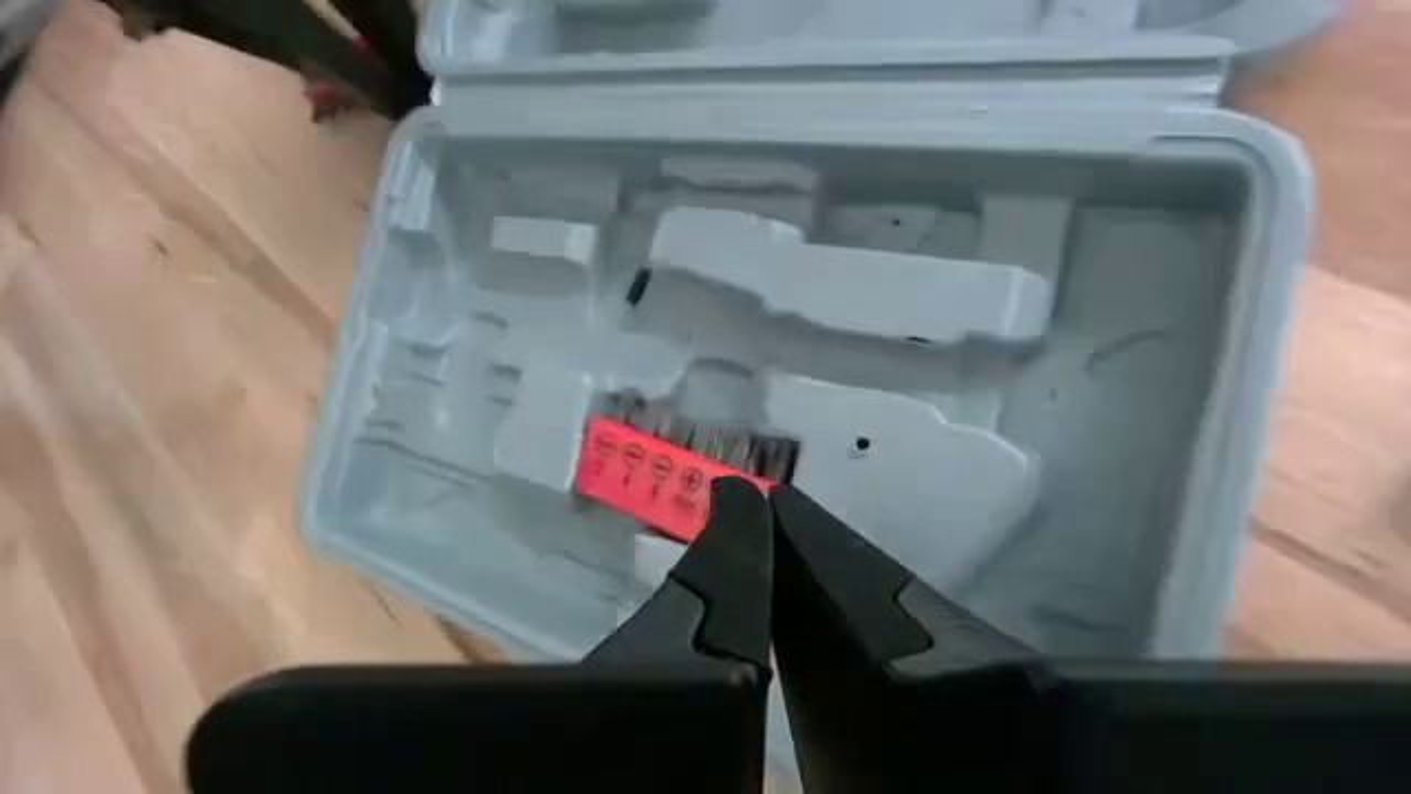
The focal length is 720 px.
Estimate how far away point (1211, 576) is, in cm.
10.1
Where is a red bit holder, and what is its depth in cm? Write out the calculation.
Location: (649, 477)
Opposite edges: (654, 525), (682, 451)
Size in the image = sqrt((682 - 654)^2 + (525 - 451)^2) = 79 px
True size: about 1.7 cm
Distance = focal length * true size / size in the image = 720 * 1.7 / 79 = 15.5 cm
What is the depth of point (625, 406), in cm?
16.6
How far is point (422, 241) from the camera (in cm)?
19.6
